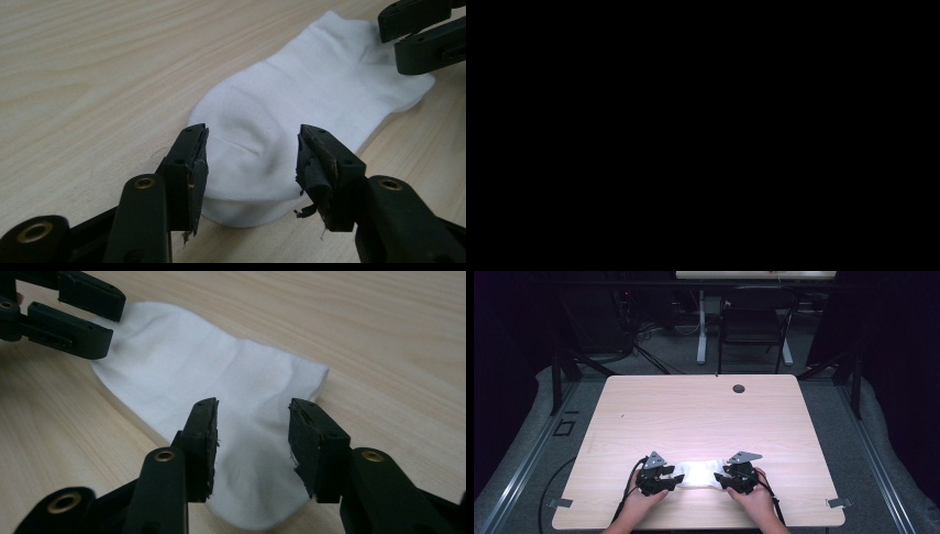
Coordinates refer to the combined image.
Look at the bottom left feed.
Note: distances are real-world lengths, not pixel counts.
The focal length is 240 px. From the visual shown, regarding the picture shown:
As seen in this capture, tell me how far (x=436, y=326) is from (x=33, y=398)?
0.922 ft

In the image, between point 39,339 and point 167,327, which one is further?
point 167,327

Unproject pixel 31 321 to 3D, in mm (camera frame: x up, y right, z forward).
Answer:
(44, -109, 129)

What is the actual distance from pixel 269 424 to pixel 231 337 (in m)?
0.08

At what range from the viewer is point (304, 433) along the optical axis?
78 millimetres

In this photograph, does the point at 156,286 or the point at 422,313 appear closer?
the point at 422,313

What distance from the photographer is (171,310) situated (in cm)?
17.9

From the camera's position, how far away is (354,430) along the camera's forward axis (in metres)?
0.13

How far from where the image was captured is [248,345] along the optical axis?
0.15m

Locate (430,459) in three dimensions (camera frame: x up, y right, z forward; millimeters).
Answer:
(-28, 96, 115)

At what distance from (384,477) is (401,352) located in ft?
0.40

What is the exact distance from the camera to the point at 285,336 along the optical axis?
0.545ft

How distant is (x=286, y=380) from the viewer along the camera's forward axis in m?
0.12

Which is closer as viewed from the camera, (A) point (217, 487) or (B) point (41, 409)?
(A) point (217, 487)

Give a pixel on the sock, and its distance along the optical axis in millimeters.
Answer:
(209, 374), 149 millimeters

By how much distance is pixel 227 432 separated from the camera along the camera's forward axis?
116mm

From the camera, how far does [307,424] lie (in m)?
0.08
